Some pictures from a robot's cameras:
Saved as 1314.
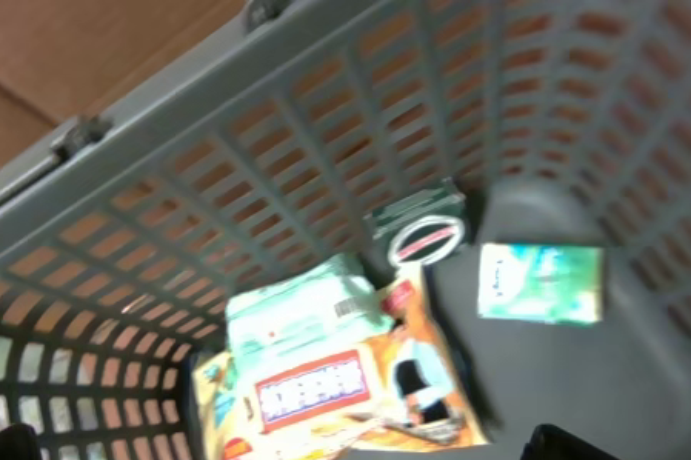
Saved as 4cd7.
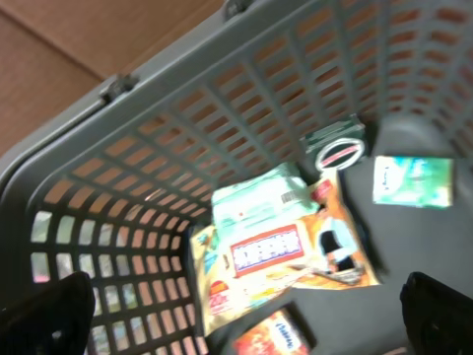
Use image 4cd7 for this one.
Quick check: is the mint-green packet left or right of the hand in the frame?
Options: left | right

right

